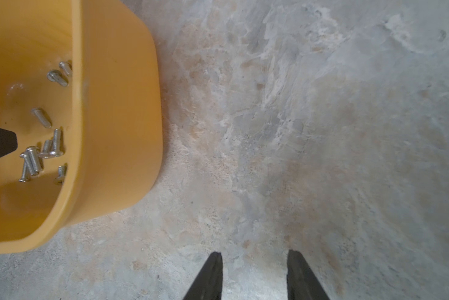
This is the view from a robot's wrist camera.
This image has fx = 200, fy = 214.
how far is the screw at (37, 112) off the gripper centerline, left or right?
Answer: Left: 22.2 cm.
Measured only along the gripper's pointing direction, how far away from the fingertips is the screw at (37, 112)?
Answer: 13.5 cm.
